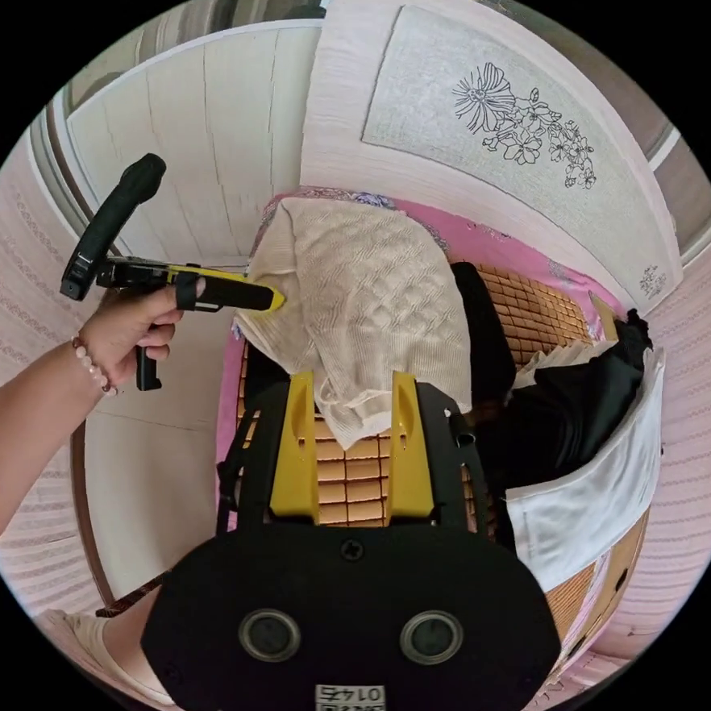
is pixel (285, 488) nearer to camera compared to pixel (376, 459)
Yes.
depth of pixel (287, 500)
Answer in a sentence.
Seen from the camera, pixel (287, 500) lies at a depth of 57 millimeters.
Tell me if pixel (266, 554) is farther away than pixel (332, 497).
No.
Give the depth of pixel (422, 494) relative to the camera. Tell me briefly.
Along the camera's viewing axis, pixel (422, 494) is 59 millimeters out.
What is the depth value of pixel (351, 458)? Answer in a sentence.
The distance from the camera to pixel (351, 458) comes out to 251 millimeters.
Judging from the image, how far is pixel (376, 459) from pixel (287, 500)? Tell me briefly.
Pixel (376, 459) and pixel (287, 500) sit about 220 millimeters from each other.
Distance of pixel (351, 458) relative to pixel (422, 494)? Tell me briefly.
The estimated distance from pixel (351, 458) to pixel (422, 494) is 210 millimeters.
